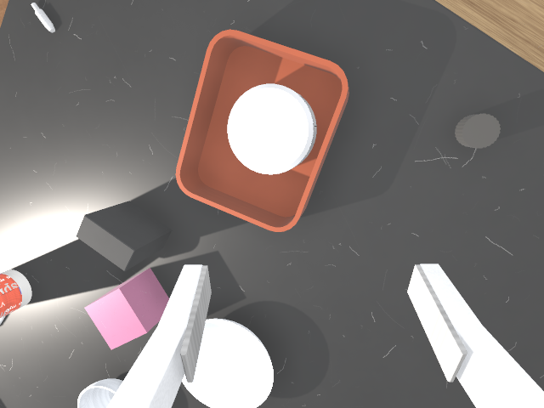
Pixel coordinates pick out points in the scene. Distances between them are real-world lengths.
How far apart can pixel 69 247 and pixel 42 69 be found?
0.228 metres

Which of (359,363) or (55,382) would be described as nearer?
(359,363)

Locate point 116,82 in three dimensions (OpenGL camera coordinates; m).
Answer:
(-0.180, 0.140, -0.389)

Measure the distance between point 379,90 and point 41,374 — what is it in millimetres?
627

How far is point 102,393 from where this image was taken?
0.488 m

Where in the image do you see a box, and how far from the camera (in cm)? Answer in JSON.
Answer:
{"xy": [123, 234], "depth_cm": 35.5}

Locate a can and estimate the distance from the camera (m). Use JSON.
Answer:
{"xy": [271, 128], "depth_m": 0.318}

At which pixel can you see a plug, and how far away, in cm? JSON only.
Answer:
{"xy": [43, 18], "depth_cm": 38.4}

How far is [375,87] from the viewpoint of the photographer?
324 mm

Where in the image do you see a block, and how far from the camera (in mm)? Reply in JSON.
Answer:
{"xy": [129, 308], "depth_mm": 378}

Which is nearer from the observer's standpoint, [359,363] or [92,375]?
[359,363]

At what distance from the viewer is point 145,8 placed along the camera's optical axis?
36.2cm

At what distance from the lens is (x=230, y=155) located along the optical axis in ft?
1.216

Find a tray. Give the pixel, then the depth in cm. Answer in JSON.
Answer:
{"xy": [207, 128], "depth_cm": 36.8}

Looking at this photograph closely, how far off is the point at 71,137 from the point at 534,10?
0.527 m

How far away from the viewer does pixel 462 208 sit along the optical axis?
328mm

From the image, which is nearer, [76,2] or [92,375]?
[76,2]

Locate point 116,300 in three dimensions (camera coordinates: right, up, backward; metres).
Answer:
(-0.176, -0.109, -0.381)

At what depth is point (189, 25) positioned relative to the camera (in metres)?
0.354

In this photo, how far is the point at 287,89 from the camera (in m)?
0.309

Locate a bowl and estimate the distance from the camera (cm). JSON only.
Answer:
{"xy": [231, 367], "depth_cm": 42.9}

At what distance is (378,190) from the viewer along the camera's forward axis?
1.127 feet

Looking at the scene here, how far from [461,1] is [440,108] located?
0.633 ft
